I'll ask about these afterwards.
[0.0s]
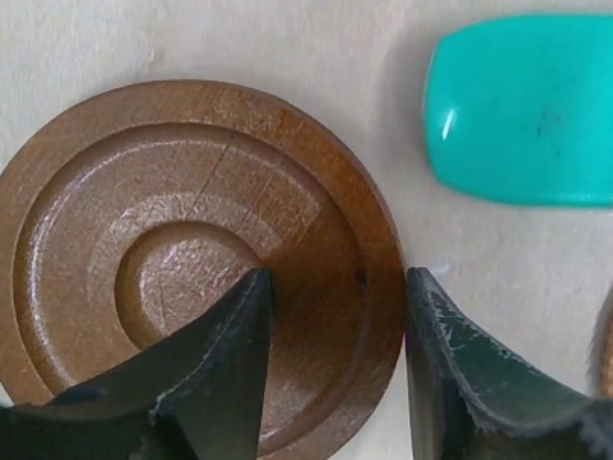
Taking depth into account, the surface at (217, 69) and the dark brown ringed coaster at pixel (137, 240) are 1.8 in apart.
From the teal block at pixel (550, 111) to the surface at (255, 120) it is 2.6 in.
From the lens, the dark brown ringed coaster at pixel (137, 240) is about 5.9 in away.
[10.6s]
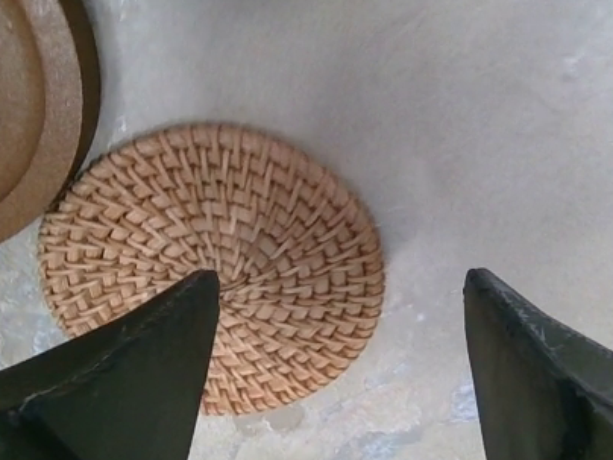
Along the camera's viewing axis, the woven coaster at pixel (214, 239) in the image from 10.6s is 6.8 in out.
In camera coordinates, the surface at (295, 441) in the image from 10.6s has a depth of 8.4 in.
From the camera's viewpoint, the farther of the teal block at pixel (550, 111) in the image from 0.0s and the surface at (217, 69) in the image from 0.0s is the surface at (217, 69) in the image from 0.0s.
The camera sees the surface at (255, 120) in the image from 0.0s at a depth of 5.5 in.
